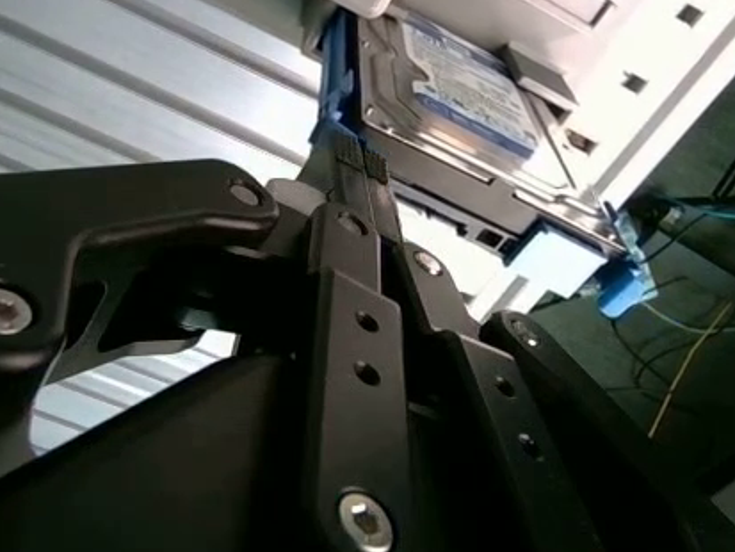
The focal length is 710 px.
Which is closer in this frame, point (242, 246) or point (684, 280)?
point (242, 246)

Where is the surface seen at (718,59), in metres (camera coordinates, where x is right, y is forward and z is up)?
(0.177, 0.365, 0.110)

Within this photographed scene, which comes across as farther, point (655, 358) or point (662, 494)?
point (655, 358)

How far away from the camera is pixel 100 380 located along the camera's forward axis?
49.2 cm

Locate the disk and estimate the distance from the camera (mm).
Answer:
(468, 98), 271 mm

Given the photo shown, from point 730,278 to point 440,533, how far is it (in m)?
1.551

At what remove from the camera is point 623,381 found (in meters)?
1.671

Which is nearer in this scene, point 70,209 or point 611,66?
point 70,209

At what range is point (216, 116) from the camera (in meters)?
0.373

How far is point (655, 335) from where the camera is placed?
158.7 centimetres

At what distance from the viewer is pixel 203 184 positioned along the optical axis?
109 mm

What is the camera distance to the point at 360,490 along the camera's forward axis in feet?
0.229

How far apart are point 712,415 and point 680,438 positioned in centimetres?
9.8

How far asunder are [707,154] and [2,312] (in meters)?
1.434

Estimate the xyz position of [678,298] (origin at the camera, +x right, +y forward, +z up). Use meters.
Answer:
(0.641, 1.518, -0.044)

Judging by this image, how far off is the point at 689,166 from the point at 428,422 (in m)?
1.390

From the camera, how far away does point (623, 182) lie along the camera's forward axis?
40.6 centimetres

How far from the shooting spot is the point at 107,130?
14.74 inches
